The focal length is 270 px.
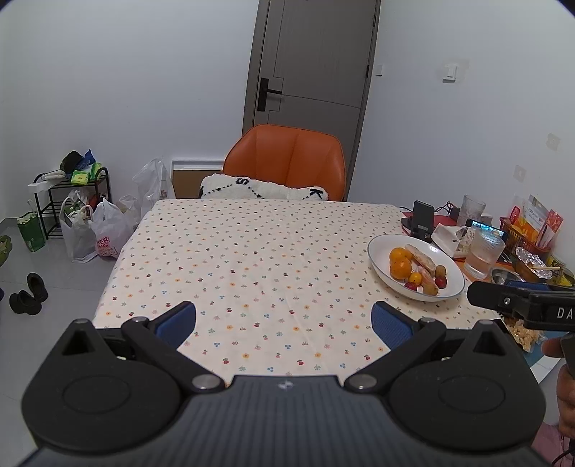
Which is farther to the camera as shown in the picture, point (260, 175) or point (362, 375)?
point (260, 175)

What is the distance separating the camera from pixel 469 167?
953 mm

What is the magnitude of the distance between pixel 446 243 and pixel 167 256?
2.014 feet

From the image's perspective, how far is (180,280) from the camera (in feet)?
1.293

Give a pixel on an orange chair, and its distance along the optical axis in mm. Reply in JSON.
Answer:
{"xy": [288, 162], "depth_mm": 1027}

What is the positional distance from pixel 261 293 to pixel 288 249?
0.453ft

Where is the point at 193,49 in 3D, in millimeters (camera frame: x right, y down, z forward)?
(-605, -1246, 1345)

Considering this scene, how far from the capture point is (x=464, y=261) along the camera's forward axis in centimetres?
56.3

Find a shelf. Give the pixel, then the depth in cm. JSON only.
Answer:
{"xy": [68, 194], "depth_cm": 145.6}

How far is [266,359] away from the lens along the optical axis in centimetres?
29.7

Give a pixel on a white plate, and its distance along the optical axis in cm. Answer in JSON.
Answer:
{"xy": [381, 248], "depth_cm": 51.4}

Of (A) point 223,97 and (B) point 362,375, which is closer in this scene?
(B) point 362,375

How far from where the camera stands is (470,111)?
2.913 ft

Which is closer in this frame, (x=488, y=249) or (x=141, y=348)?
(x=141, y=348)

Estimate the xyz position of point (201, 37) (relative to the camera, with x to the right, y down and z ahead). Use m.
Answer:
(-0.552, -1.319, 1.313)

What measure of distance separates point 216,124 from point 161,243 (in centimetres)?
144.7

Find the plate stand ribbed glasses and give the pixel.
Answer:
(483, 253)

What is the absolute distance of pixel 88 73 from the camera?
3.912 ft

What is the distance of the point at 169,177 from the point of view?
164.5 centimetres

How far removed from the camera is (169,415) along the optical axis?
44 millimetres

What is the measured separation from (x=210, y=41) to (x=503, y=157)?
1.769 meters
